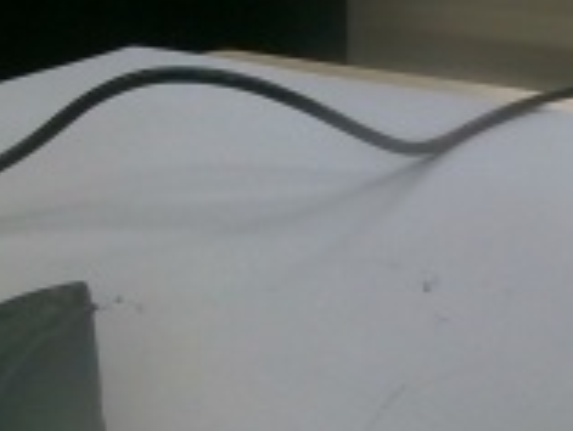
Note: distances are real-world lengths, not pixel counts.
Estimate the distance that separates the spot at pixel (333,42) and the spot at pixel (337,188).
125.2 centimetres

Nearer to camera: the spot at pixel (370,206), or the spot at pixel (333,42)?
the spot at pixel (370,206)

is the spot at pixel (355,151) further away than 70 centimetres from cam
no

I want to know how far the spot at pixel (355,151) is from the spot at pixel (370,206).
7.8 centimetres

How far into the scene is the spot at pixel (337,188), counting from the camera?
39.2 centimetres

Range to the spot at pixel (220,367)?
25.9 centimetres

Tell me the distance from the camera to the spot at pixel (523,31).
161.2 centimetres

